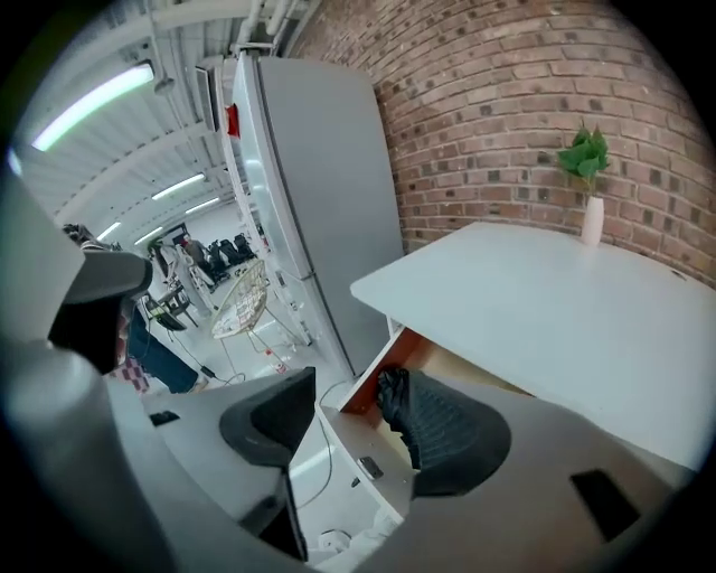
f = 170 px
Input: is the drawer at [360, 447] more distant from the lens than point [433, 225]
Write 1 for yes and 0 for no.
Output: 0
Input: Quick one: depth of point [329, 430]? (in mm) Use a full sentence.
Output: Along the camera's viewing axis, point [329, 430] is 249mm out.
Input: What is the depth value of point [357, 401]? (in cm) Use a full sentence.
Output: Seen from the camera, point [357, 401] lies at a depth of 33cm.
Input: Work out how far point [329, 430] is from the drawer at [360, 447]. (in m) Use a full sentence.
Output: The distance separating point [329, 430] and the drawer at [360, 447] is roughly 0.06m.
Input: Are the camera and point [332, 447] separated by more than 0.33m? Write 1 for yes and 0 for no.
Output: 1
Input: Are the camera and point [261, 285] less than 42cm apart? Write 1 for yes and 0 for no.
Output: 0
